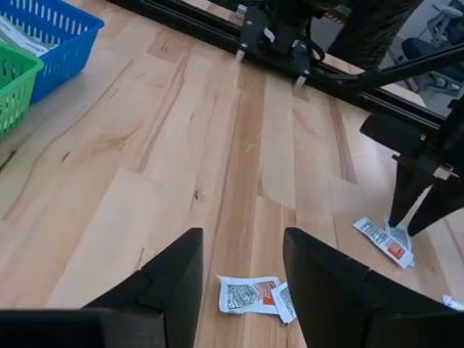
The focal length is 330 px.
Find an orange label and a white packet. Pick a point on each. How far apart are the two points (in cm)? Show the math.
Orange label: at (266, 286), depth ~ 26.5 cm
White packet: at (246, 296), depth ~ 25.2 cm
Gap in the image plane ~ 1.8 cm
Depth gap = 26.5 - 25.2 = 1.3 cm
Distance = sqrt(gap in the image plane**2 + depth gap**2) = sqrt(1.8**2 + 1.3**2) = 2.2 cm
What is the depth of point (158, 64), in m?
0.434
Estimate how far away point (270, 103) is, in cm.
46.6
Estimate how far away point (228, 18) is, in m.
0.604
